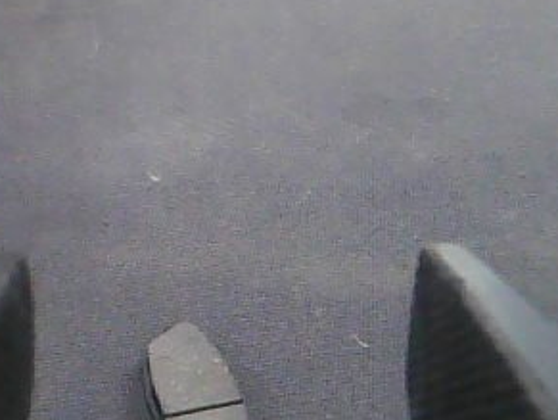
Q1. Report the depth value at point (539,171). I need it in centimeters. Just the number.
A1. 55.3

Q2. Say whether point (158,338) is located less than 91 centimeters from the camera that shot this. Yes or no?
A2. Yes

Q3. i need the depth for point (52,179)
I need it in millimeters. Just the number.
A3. 521

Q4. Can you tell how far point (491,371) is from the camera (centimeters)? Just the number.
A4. 9.7

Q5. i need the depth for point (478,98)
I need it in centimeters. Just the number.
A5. 61.7

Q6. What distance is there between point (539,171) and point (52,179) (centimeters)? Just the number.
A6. 27.5

